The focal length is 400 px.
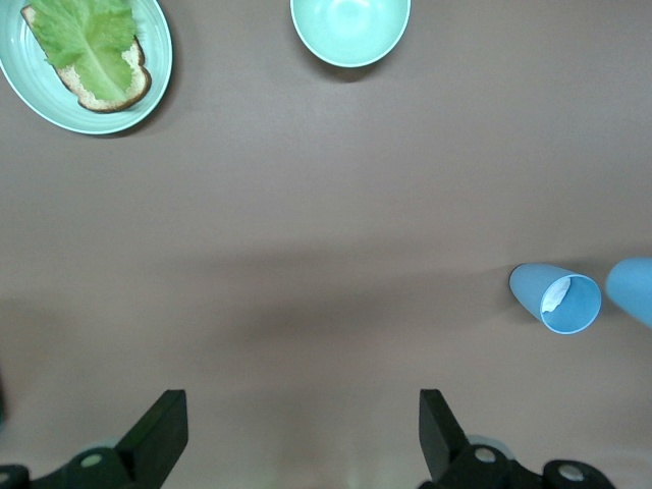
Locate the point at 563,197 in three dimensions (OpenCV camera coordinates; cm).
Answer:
(33.3, -7.4, 55.6)

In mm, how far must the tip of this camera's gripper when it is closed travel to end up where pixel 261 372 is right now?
451

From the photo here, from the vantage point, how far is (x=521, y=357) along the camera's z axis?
1.996 ft

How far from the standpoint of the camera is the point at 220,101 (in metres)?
0.50

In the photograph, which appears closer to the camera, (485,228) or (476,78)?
(476,78)

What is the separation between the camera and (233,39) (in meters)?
0.49

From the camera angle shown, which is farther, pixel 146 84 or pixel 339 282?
pixel 339 282

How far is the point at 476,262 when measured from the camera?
57.1 cm

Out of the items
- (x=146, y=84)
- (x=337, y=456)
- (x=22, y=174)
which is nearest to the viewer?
(x=146, y=84)

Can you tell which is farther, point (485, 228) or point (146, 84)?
point (485, 228)

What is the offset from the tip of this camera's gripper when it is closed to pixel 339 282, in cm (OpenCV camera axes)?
(2.5, -1.4, 40.1)

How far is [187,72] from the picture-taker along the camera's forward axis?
494 millimetres

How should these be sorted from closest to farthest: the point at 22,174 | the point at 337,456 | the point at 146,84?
the point at 146,84 < the point at 22,174 < the point at 337,456

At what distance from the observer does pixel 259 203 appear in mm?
535

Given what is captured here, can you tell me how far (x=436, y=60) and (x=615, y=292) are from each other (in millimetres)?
389

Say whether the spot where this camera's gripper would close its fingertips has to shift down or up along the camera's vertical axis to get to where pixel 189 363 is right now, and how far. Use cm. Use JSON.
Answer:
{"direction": "down", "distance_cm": 10.6}

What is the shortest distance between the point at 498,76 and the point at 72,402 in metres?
0.76

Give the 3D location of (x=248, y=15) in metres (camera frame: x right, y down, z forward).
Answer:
(-0.100, -0.288, 0.483)

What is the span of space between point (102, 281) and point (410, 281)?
433 millimetres

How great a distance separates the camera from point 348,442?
2.048 feet

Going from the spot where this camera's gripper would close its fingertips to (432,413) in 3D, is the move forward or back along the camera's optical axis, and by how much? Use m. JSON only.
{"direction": "back", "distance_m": 0.035}

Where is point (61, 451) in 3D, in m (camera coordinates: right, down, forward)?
(-0.410, 0.311, 0.600)

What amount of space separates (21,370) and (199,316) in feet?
0.89

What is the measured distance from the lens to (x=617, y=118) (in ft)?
1.76

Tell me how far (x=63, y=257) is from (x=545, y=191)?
2.214 feet

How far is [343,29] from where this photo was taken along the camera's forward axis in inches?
19.00

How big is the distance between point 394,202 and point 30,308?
53.0cm
